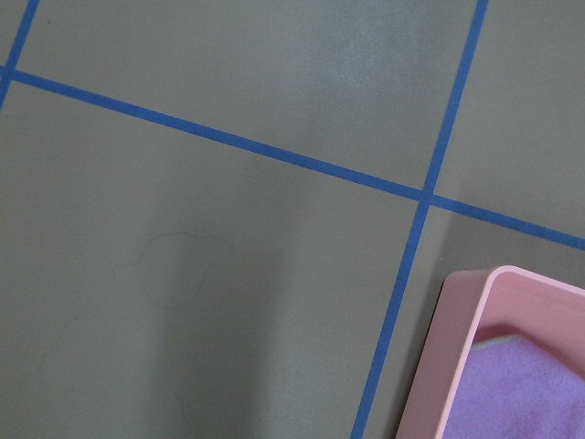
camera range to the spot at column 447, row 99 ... 38.7 cm
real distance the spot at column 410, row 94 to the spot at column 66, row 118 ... 31.9 cm
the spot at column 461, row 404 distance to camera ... 35.1 cm
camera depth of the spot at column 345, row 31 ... 39.2 cm
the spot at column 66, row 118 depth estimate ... 39.1 cm
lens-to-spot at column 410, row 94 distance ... 38.8 cm
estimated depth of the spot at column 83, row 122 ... 39.0 cm
